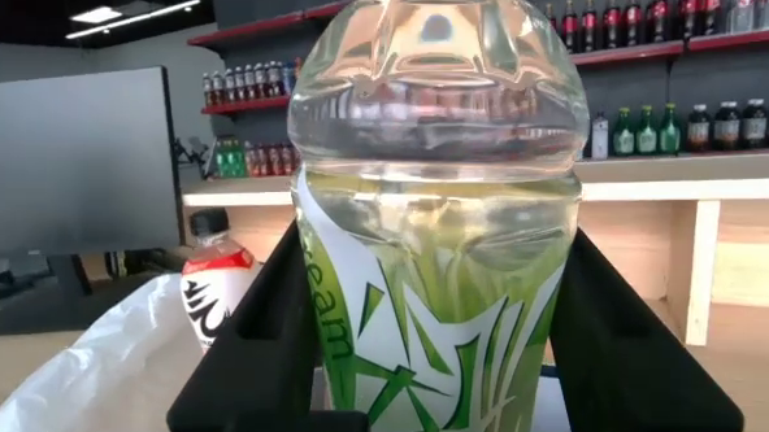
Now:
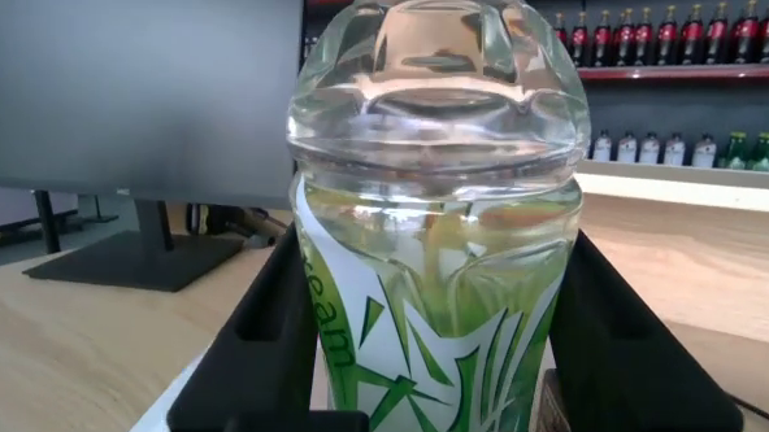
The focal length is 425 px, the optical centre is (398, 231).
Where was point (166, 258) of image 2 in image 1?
[86, 302]
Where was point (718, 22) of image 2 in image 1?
[589, 14]
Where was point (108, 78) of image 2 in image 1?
[8, 158]
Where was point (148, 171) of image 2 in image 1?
[57, 232]
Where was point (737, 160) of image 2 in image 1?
[626, 132]
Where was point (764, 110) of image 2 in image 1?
[643, 85]
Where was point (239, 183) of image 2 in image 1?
[133, 231]
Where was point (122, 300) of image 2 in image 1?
[44, 343]
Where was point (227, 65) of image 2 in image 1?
[108, 136]
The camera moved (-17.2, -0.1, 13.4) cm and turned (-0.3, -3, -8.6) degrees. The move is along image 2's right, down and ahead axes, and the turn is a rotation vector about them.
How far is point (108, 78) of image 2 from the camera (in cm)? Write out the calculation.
In image 1: (8, 158)
Lens distortion: small
With the camera's turn undone = (8, 158) rotated by (0.3, 3, 8.6) degrees = (61, 106)
Shift in x = 61 - 108 = -47 px
Pixels from centre = 61 - 398 = -337 px
Depth = (focal length * move right - pixels from centre * move ahead) / shift = (425 * (-17.2) - (-337) * 13.4) / (-47) = (-7310 - (-4515.8)) / (-47) = -2794.2 / (-47) = 59.5 cm
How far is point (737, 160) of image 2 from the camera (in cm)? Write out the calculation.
In image 1: (626, 132)
Lens distortion: small
With the camera's turn undone = (626, 132) rotated by (0.3, 3, 8.6) degrees = (669, 165)
Shift in x = 669 - 737 = -68 px
Pixels from centre = 669 - 398 = 271 px
Depth = (focal length * move right - pixels from centre * move ahead) / shift = (425 * (-17.2) - 271 * 13.4) / (-68) = (-7310 - 3631.4) / (-68) = -10941.4 / (-68) = 160.9 cm
